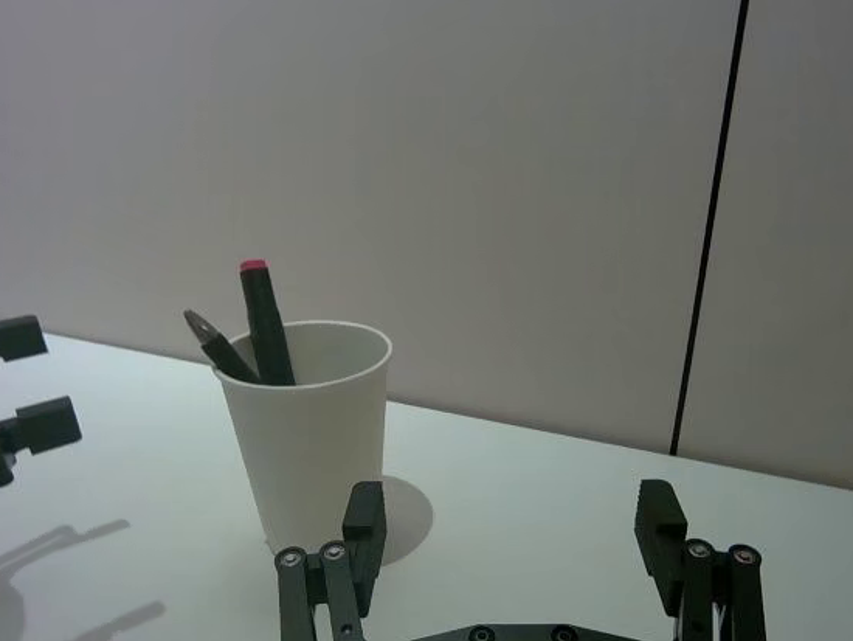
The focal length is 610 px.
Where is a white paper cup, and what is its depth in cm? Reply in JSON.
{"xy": [309, 435], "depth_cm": 28.1}
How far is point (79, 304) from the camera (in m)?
0.614
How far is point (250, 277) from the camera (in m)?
0.323
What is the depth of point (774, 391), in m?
0.399
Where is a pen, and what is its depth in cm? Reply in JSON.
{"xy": [213, 342], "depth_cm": 29.6}
